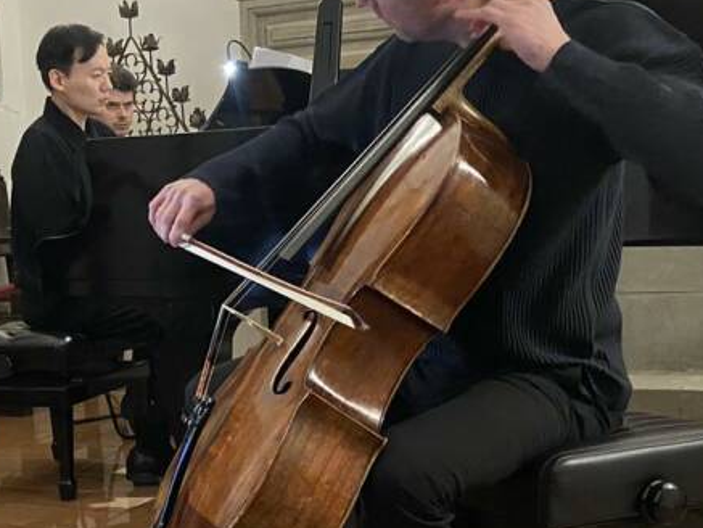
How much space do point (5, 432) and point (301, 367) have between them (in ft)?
10.0

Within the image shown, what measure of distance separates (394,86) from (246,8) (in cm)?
335

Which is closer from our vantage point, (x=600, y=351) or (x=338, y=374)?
(x=338, y=374)

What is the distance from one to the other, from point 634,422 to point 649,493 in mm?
243

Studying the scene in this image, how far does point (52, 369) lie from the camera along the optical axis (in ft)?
10.8

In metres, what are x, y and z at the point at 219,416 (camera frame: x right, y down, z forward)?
(-0.19, 0.21, 1.62)

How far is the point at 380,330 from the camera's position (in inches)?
61.2

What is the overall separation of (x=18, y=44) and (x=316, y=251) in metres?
4.19

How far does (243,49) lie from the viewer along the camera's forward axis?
492cm

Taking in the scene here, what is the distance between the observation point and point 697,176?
5.35 ft

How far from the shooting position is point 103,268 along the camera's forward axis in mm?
3059

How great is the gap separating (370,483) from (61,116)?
199 cm

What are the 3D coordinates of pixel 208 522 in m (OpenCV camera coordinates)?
(-0.18, 0.33, 1.47)

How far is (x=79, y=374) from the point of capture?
3.34 m

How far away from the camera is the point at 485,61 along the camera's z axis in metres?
1.79

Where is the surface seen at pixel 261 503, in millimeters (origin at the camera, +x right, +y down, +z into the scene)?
(-112, 299, 1442)

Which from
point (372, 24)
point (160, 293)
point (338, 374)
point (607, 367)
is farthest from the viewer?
point (372, 24)

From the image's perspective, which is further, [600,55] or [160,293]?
[160,293]

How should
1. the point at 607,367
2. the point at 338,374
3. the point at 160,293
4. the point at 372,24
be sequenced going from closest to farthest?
1. the point at 338,374
2. the point at 607,367
3. the point at 160,293
4. the point at 372,24

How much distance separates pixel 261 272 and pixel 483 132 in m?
0.35

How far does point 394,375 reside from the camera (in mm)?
1566

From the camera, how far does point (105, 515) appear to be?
10.2 feet
